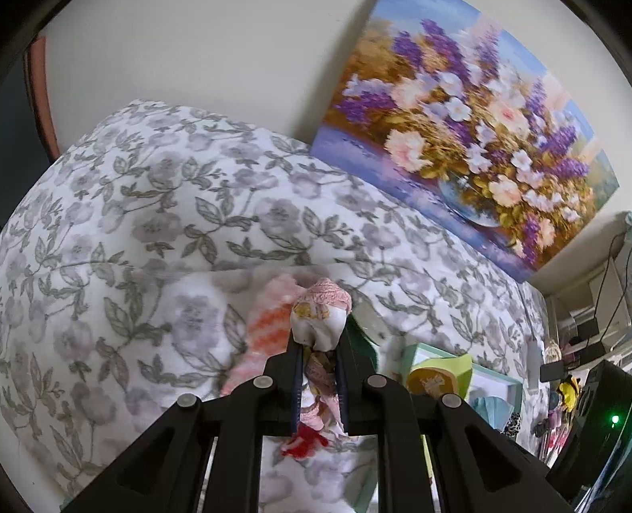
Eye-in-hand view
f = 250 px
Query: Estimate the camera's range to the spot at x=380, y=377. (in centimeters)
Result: ~7.7 cm
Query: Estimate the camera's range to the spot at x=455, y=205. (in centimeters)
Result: ~40.4 cm
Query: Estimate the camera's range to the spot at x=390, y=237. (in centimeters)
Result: ~37.9 cm
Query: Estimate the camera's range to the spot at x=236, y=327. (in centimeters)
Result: ~24.6 cm
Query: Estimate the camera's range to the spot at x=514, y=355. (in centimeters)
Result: ~34.9 cm
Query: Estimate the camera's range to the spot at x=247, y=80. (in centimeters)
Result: ~38.4 cm
